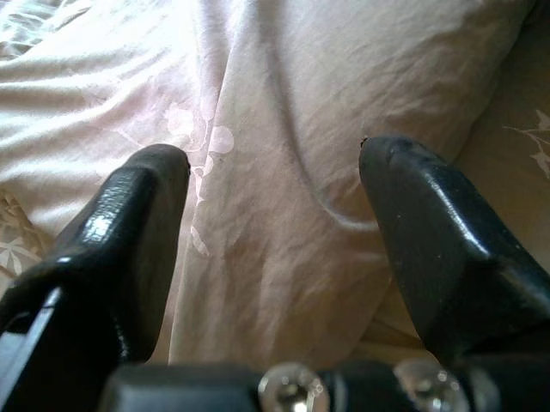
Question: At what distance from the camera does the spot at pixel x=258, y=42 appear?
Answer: 232 mm from the camera.

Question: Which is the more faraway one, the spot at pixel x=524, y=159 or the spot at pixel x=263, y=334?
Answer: Looks like the spot at pixel x=524, y=159.

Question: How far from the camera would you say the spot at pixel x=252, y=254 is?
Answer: Its depth is about 164 mm.

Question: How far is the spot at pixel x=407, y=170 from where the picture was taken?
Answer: It's 72 mm away.

